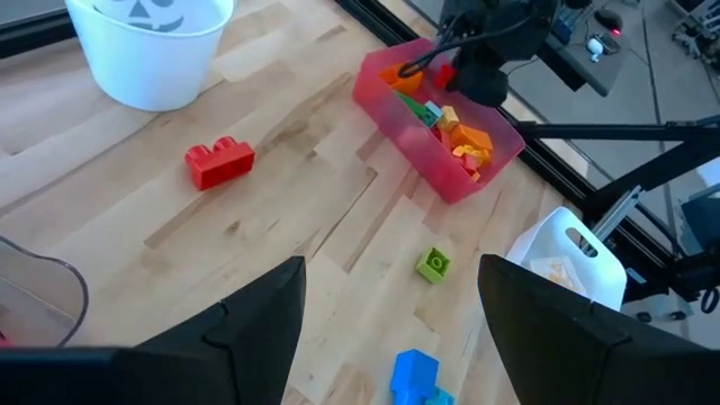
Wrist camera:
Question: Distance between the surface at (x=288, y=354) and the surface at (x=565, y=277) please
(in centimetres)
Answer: 52.7

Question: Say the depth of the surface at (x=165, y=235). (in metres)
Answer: 0.343

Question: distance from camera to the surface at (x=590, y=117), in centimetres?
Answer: 302.9

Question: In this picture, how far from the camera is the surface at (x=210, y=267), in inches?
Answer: 13.7

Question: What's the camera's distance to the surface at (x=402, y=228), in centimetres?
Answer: 47.9

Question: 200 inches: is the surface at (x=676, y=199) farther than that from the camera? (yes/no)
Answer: no

